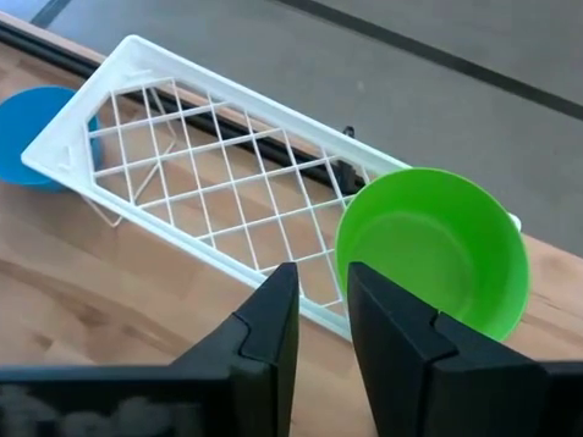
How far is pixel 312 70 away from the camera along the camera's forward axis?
1.54 meters

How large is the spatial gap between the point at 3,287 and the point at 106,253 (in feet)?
0.35

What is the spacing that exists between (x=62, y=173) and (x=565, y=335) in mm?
497

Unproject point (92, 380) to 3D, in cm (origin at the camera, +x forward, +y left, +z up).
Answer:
(3.3, 1.7, -1.4)

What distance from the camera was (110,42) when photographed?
1546mm

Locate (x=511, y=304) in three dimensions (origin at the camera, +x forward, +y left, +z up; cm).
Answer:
(23.7, -13.2, -5.2)

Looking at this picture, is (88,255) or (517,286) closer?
(517,286)

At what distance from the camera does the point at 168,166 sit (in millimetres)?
461

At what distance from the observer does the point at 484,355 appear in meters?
0.06

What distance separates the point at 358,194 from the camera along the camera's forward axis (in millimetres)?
249

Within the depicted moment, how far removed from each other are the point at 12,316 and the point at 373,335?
0.43m

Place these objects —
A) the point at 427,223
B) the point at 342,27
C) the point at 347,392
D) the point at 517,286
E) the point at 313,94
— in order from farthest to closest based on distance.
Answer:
the point at 342,27 > the point at 313,94 > the point at 347,392 > the point at 427,223 > the point at 517,286

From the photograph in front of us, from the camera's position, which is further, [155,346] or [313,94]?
[313,94]

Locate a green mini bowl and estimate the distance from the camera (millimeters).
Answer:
(433, 264), 275 millimeters

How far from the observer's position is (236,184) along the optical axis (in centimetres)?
45.5

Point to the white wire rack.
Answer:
(210, 158)

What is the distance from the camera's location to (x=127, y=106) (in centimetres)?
48.5

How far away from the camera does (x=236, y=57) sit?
1.54 meters

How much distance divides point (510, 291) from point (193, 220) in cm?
31.4
